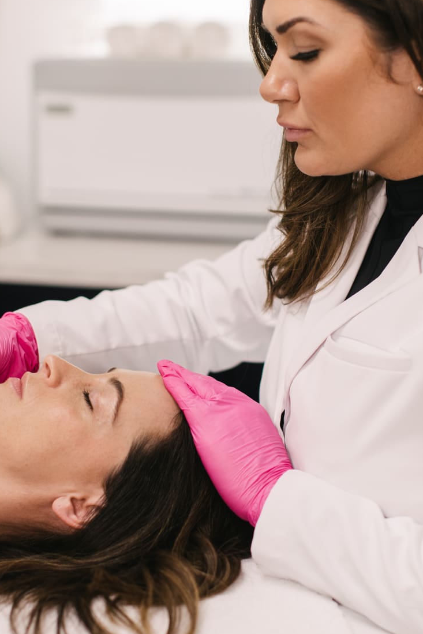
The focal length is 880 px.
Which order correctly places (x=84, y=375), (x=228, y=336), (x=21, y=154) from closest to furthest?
(x=84, y=375), (x=228, y=336), (x=21, y=154)

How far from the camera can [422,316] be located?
1015 millimetres

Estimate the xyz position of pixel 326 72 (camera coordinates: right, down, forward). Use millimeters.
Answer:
(135, -286, 1025)

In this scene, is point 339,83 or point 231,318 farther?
point 231,318

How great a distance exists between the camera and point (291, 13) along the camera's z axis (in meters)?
1.03

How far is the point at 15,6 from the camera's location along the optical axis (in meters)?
2.58

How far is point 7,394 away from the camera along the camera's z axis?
1217 millimetres

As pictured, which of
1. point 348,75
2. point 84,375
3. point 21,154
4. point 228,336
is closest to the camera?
point 348,75

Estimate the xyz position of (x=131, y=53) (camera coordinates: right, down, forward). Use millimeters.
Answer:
(-207, -680, 2256)

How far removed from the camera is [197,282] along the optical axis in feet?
4.89

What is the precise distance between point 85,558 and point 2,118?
1.87m

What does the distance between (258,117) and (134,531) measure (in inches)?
48.5

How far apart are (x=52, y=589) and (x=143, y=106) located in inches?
55.4

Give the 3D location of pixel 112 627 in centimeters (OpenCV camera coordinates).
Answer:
(-11, 35, 97)

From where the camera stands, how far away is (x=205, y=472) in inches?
47.1

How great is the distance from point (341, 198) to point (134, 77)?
104cm

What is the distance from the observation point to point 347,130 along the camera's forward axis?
1.06 m

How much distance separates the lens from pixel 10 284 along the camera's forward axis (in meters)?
2.25

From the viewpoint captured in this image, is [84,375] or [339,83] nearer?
[339,83]

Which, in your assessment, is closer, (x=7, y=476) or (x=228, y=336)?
(x=7, y=476)

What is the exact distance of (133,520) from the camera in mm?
1135

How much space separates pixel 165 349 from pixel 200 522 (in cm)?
39

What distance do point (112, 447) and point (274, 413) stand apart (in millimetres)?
242
